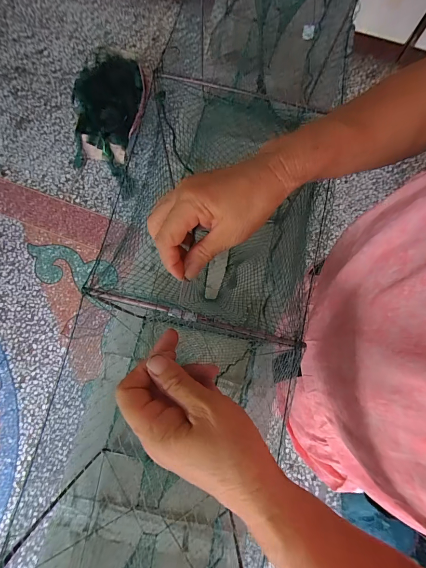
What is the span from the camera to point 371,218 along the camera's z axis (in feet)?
0.890

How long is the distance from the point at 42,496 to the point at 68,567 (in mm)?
755

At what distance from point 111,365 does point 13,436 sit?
90.3 centimetres

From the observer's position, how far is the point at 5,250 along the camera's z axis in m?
1.211

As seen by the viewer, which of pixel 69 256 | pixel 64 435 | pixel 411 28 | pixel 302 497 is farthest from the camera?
pixel 411 28

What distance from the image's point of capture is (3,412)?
1.095 meters

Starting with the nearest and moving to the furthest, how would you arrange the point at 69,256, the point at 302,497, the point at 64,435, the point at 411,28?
1. the point at 302,497
2. the point at 64,435
3. the point at 69,256
4. the point at 411,28

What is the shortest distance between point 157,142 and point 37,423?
3.942 feet

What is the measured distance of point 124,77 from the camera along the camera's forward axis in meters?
1.181

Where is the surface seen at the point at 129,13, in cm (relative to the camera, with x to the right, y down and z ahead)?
(-40.7, -132.1, 144.6)

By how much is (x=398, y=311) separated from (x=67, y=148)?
1475 mm

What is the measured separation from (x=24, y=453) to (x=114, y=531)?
842 mm

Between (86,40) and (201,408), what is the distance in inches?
71.81

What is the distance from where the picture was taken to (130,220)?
1.309m

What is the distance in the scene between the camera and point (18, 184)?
4.121ft

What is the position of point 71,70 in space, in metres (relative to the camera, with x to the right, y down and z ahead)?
(-0.654, -0.986, 1.367)

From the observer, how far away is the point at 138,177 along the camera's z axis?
130.2cm

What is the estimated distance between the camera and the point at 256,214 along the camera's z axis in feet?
0.764

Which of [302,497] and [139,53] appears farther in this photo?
[139,53]

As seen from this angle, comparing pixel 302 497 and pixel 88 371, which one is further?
pixel 88 371

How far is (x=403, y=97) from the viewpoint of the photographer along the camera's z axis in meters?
0.240

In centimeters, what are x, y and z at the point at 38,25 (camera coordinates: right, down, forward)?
(-83.5, -123.9, 141.8)

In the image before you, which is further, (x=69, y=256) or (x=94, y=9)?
(x=94, y=9)
